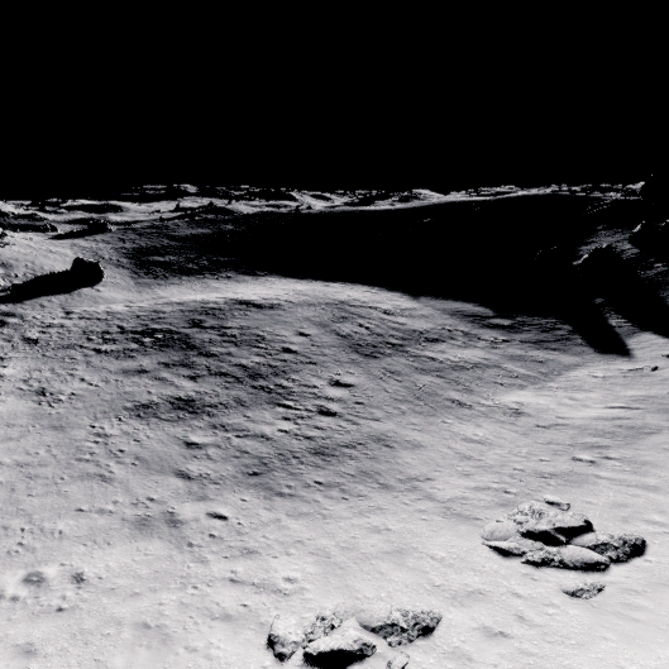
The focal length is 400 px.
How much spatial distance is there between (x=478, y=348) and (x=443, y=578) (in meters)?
20.3

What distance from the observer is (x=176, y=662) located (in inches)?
295

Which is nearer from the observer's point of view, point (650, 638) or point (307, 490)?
point (650, 638)

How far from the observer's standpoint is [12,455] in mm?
15574

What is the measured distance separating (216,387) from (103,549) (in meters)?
11.2

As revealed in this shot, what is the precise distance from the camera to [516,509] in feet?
39.4

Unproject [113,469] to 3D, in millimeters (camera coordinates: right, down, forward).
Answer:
(-8230, 5066, 14941)

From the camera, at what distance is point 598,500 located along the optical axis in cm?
1203

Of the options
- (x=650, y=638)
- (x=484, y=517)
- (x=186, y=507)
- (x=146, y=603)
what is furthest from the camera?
(x=186, y=507)

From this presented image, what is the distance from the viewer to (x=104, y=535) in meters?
11.6

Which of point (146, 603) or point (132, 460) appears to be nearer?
point (146, 603)

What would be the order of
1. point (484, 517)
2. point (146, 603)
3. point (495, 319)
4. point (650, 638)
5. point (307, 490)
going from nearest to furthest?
point (650, 638) → point (146, 603) → point (484, 517) → point (307, 490) → point (495, 319)

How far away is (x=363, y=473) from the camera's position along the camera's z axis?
14.9 m

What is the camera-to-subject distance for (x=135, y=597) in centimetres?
927

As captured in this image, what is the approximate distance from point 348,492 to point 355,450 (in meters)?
2.70

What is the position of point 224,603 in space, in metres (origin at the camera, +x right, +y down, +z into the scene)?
(-2.49, 6.13, 9.00)

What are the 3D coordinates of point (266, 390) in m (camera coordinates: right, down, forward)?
(-3.65, 3.03, 21.60)

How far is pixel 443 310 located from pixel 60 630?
108 ft

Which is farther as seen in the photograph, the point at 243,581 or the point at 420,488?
the point at 420,488

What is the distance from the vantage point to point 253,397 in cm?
2080

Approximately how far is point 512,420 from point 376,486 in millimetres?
8199

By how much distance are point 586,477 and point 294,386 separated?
13848 millimetres

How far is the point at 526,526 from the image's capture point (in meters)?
10.9
